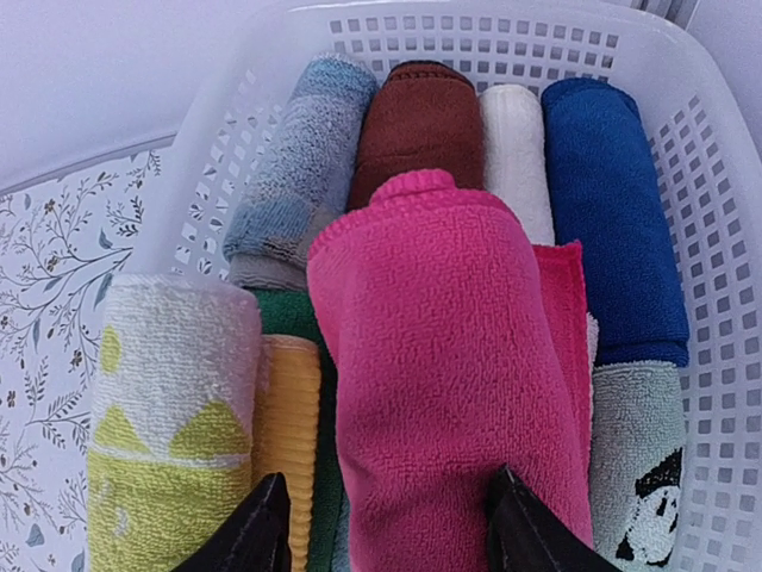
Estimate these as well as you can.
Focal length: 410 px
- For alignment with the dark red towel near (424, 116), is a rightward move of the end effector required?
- yep
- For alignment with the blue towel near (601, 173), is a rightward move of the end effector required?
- yep
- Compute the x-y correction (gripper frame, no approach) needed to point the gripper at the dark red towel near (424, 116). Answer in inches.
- 0.8 inches right, then 3.2 inches up
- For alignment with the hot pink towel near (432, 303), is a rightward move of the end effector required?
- yep
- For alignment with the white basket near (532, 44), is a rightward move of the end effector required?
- yep
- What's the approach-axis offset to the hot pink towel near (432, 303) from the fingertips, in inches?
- 1.0 inches
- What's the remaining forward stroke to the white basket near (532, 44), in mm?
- 164 millimetres
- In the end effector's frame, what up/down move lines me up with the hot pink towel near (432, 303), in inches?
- 1.6 inches up
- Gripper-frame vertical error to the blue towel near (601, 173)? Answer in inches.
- 2.4 inches up
